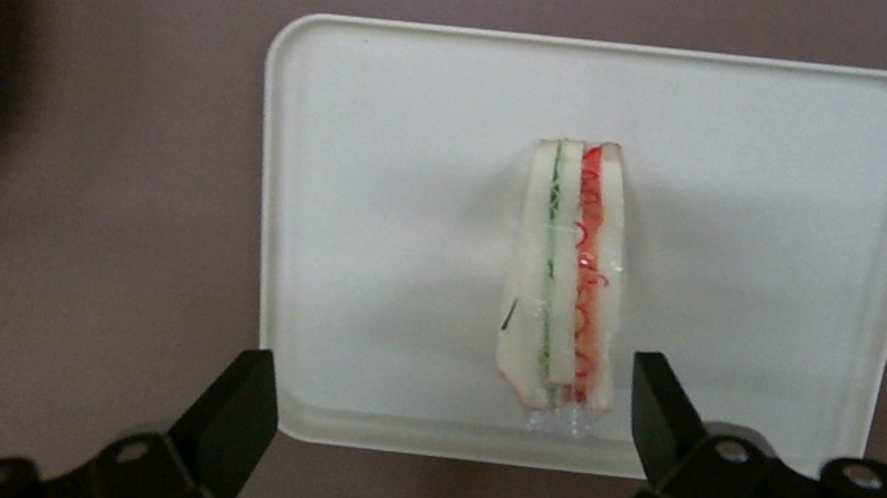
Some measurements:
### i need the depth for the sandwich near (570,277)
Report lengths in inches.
13.1

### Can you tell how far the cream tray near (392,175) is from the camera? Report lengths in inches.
14.1

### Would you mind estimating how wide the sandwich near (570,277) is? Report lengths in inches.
2.5

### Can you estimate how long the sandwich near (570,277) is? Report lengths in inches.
6.0

